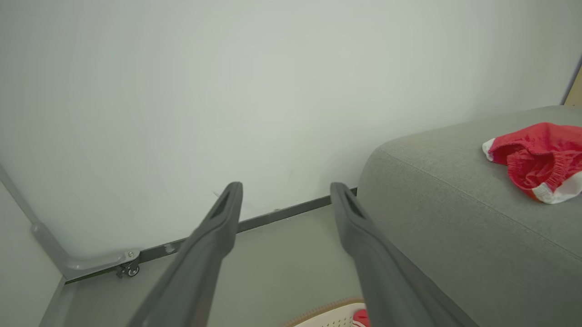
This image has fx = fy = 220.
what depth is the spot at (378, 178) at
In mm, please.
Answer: 653 mm
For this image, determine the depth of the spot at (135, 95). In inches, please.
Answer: 22.9 in
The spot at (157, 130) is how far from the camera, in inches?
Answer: 25.0 in
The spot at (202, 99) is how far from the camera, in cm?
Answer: 64.3 cm
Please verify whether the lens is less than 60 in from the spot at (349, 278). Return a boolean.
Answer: true
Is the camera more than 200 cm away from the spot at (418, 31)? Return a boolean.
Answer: false
